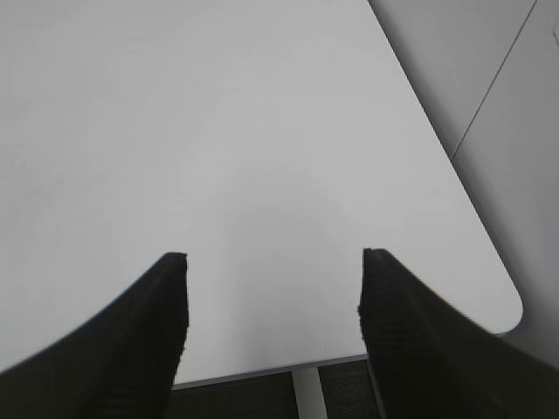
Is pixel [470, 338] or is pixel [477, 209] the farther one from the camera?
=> pixel [477, 209]
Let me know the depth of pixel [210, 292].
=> 37.1 cm
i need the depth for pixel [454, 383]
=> 6.4 cm
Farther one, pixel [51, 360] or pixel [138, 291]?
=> pixel [138, 291]
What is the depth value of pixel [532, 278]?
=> 40.5 cm
